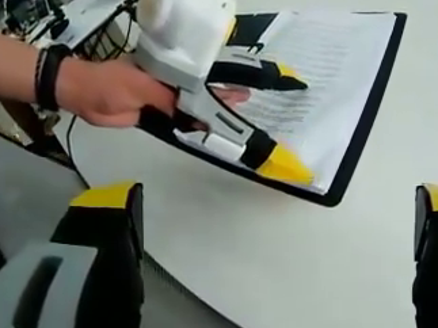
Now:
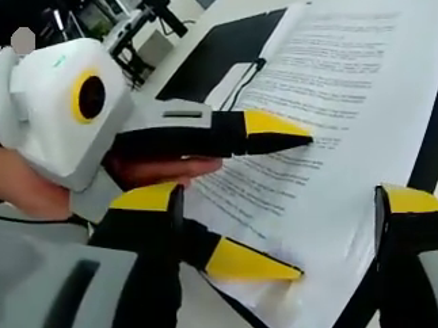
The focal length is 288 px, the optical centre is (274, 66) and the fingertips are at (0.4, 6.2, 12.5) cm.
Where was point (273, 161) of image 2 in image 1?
[281, 98]
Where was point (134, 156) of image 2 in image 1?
[215, 79]
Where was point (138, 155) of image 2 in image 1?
[218, 79]
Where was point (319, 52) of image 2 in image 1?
[303, 44]
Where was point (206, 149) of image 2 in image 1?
[254, 82]
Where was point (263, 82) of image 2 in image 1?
[263, 58]
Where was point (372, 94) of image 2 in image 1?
[339, 71]
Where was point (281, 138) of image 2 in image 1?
[295, 82]
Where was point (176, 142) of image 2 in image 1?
[235, 73]
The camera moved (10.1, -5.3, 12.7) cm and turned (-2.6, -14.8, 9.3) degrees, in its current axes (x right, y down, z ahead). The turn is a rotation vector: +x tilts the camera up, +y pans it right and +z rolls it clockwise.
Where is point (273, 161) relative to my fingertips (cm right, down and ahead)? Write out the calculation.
Same point in image 1: (281, 98)
Lens distortion: small
Corrected for the turn = (281, 98) rotated by (2.6, 14.8, -9.3) degrees = (361, 78)
Parallax in x = 361 - 273 = 88 px
Pixels from centre = 361 - 274 = 87 px
Depth = (focal length · move right - pixels from centre · move ahead) / parallax = (288 · 10.1 - 87 · 12.7) / 88 = (2908.8 - 1104.9) / 88 = 1803.9 / 88 = 20.5 cm
Right of the camera ≈ -0.1 cm
Down from the camera ≈ 7.1 cm
Offset = (right, down, depth) - fingertips = (-0.1, 7.1, 20.5) - (0.4, 6.2, 12.5) = (-0.5, 0.9, 8.0) cm
Between the fingers? no
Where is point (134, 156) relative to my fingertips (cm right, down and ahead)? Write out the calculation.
Same point in image 1: (215, 79)
Lens distortion: too large to triangulate
Estimated depth ≈ 17.2 cm
Right of the camera ≈ -9.5 cm
Down from the camera ≈ 6.1 cm
Offset = (right, down, depth) - fingertips = (-9.5, 6.1, 17.2) - (0.4, 6.2, 12.5) = (-9.9, -0.1, 4.7) cm
Between the fingers? no
